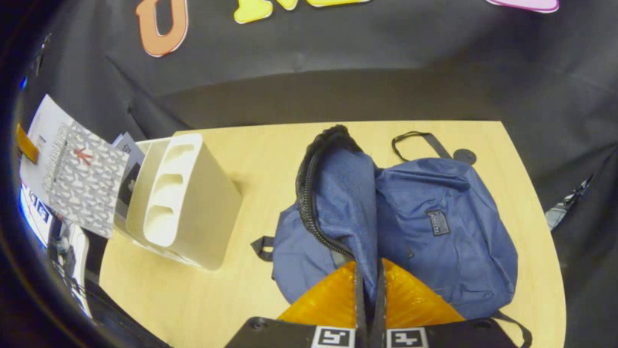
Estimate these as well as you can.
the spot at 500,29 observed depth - 0.333 m
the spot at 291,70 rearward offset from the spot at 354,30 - 0.139 m
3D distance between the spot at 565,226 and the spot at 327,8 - 1.234 m
